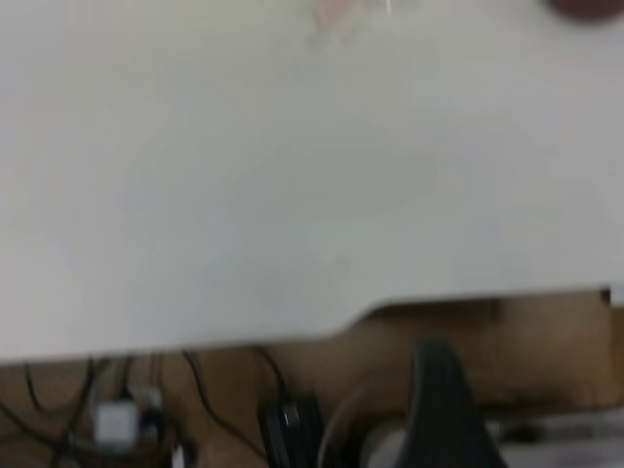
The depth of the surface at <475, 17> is 0.518 m.
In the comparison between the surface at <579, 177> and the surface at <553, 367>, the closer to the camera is the surface at <579, 177>.
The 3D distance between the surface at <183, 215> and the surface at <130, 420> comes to 0.761 m.
